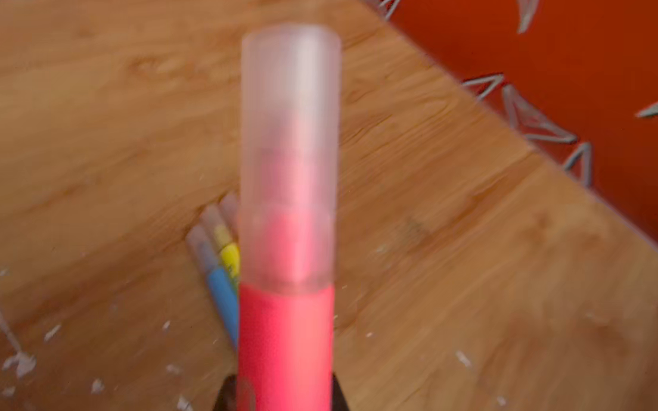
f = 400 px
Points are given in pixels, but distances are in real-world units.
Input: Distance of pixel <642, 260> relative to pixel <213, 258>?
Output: 17.4 inches
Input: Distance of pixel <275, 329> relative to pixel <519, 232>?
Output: 16.5 inches
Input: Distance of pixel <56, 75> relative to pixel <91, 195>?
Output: 5.3 inches
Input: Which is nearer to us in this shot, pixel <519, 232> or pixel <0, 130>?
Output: pixel <0, 130>
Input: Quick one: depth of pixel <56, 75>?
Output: 13.2 inches
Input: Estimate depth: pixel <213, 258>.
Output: 11.3 inches
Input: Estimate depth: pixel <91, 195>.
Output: 11.3 inches
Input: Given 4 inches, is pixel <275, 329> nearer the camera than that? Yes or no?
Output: yes
